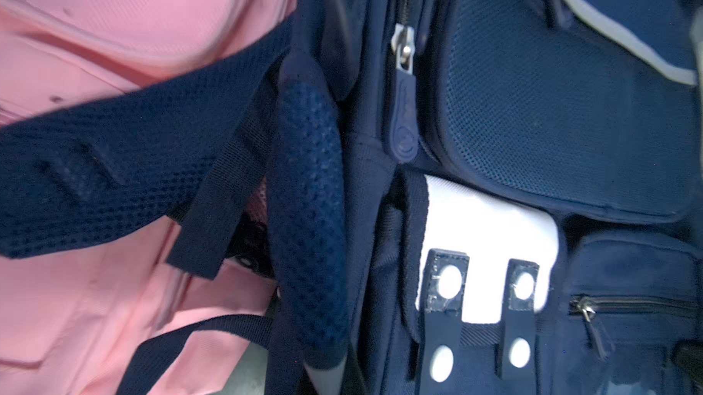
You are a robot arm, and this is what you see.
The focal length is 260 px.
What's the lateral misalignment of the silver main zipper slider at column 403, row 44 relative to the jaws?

2.4 centimetres right, more or less.

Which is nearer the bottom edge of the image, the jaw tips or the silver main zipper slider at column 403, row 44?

The jaw tips are closer to the bottom edge than the silver main zipper slider at column 403, row 44.

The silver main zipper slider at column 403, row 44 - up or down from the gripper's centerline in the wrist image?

Go up to aim at the silver main zipper slider at column 403, row 44.

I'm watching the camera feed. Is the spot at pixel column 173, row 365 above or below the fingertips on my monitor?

The spot at pixel column 173, row 365 appears below the fingertips in the picture.

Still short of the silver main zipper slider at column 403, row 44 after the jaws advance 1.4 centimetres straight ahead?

yes

